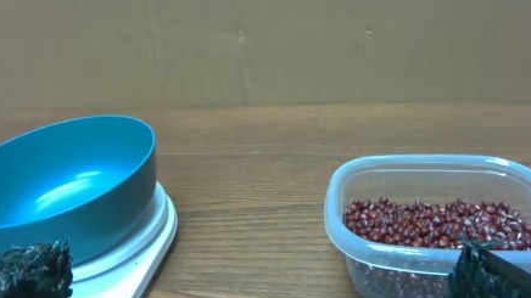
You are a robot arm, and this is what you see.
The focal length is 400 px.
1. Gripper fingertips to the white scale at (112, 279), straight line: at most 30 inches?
yes
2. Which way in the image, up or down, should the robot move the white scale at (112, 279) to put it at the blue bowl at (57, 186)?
up
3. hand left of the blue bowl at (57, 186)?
no
